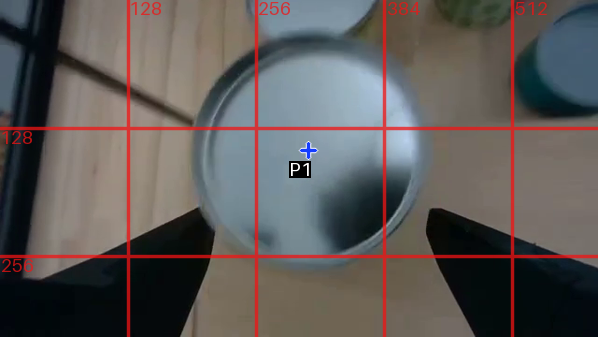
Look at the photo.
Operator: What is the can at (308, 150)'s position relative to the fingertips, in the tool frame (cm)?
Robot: left 0.8cm, up 3.4cm and back 2.1cm
